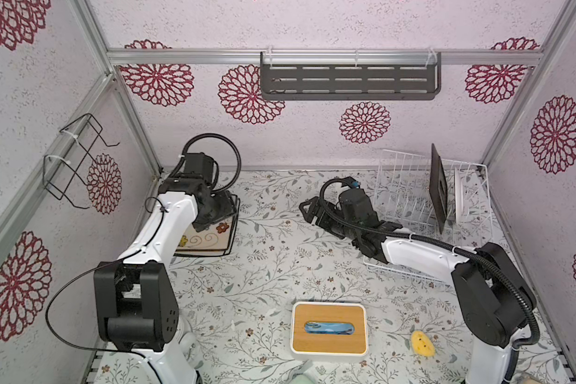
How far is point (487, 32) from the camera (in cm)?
91.4
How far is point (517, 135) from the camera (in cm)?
111.0
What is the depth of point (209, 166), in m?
0.76
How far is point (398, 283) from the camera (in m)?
0.96
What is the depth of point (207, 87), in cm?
103.0
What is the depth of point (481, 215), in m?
1.12
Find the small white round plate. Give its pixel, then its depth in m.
(459, 193), 0.990 m
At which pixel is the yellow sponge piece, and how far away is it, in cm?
(421, 343), 83.3 cm
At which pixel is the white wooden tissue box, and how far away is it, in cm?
(318, 329), 85.9 cm
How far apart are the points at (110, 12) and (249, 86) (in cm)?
38.4
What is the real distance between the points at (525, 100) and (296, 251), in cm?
81.7
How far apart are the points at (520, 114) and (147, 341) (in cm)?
116.3
